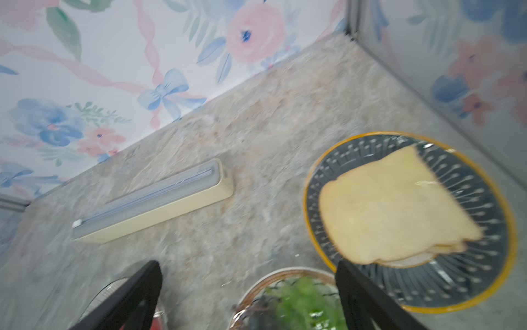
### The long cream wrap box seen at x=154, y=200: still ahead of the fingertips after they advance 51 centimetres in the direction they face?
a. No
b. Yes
a

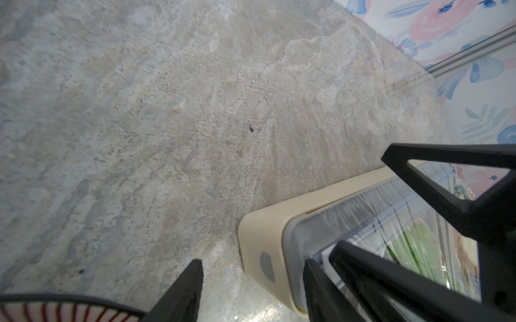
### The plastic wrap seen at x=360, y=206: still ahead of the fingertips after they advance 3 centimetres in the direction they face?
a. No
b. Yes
b

